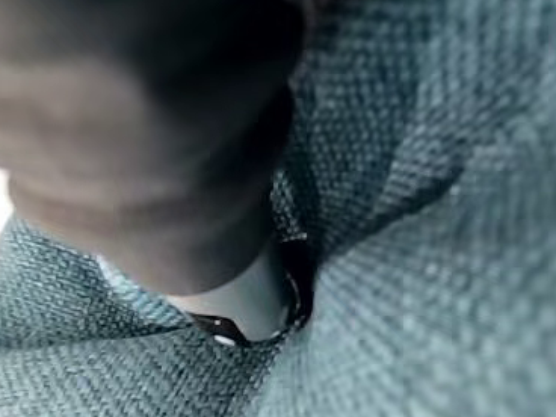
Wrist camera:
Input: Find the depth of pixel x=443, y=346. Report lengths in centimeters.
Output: 6.0 centimeters.
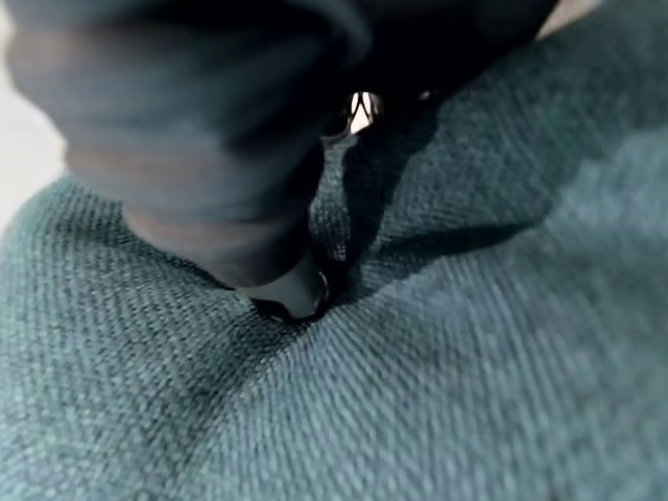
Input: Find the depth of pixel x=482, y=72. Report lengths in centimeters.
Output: 6.0 centimeters.
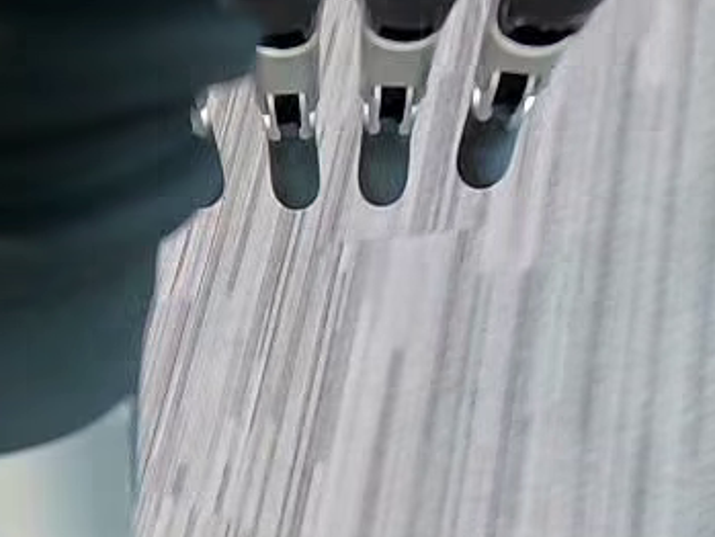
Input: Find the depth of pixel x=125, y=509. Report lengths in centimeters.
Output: 7.6 centimeters.
